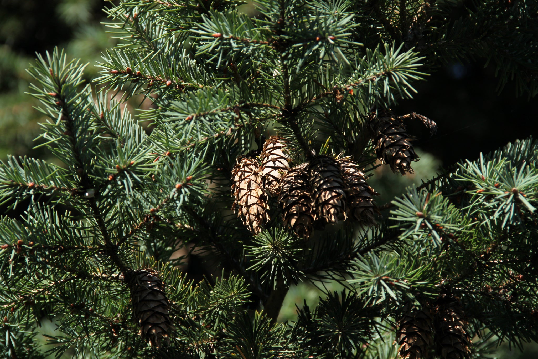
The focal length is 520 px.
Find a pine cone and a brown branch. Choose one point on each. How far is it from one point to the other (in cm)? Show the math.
Pine cone: pixel (150, 307), depth ~ 40.3 cm
Brown branch: pixel (156, 79), depth ~ 43.4 cm
Difference across the image ~ 18.1 cm
Depth difference = 43.4 - 40.3 = 3.1 cm
Total distance = sqrt(difference across the image**2 + depth difference**2) = sqrt(18.1**2 + 3.1**2) = 18.4 cm
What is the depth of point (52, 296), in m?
0.419
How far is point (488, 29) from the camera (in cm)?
46.0
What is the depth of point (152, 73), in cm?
43.4
